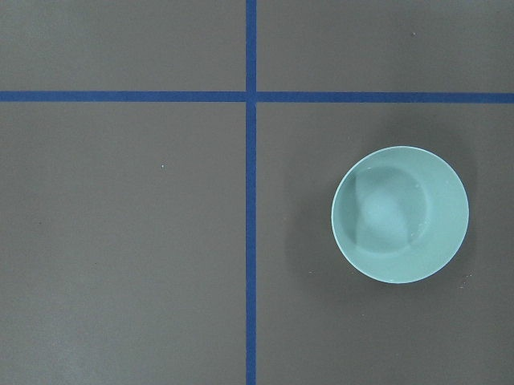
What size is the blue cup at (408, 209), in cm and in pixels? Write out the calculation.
Real span ≈ 12.7 cm
Endpoints: (338, 245), (461, 183)
Span in pixels = √((461 − 338)² + (245 − 183)²) = 138 px
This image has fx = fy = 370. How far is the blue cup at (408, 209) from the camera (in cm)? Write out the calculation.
Depth = focal length × real span / span in pixels = 370 × 12.7 / 138 = 34.1 cm
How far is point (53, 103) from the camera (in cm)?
36.4
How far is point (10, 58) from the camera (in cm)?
36.0
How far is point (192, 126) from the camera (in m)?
0.37
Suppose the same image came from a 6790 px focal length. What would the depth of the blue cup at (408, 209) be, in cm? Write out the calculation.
Depth = focal length × real span / span in pixels = 6790 × 12.7 / 138 = 624.9 cm
